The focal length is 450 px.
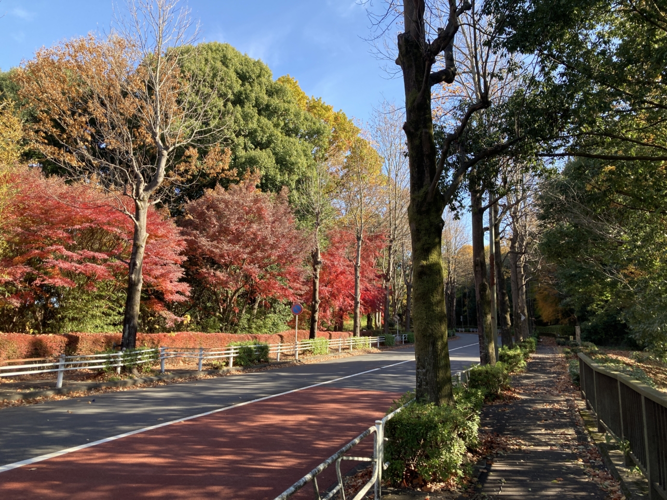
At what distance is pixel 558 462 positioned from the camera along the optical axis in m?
6.59

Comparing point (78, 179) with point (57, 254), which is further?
point (78, 179)

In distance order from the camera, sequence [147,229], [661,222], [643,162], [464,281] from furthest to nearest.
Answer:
[464,281]
[147,229]
[661,222]
[643,162]

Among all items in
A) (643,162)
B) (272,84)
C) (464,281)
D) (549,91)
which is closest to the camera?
(549,91)

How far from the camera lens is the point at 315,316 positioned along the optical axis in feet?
90.6

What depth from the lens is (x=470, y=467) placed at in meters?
5.91

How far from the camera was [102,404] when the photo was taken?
10.6 meters

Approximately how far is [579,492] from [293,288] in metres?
23.8

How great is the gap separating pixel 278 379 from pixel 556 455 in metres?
10.2

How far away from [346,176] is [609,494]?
2722 centimetres

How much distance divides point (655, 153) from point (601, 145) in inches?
77.9

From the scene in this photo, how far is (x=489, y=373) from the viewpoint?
37.0 ft

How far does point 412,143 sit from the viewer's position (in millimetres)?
7645

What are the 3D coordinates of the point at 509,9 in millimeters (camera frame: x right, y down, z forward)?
(3159, -4329, 8109)

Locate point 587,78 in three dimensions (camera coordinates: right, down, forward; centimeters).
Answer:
(485, -329, 862)

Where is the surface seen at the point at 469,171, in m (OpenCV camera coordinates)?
(3.46, -1.99, 11.51)

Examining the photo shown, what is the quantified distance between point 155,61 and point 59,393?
1166 centimetres

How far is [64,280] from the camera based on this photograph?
1662 centimetres

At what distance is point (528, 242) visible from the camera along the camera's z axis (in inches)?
1089

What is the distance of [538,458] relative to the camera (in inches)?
269

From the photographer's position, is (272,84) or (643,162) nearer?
(643,162)

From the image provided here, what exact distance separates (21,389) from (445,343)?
11.3 metres
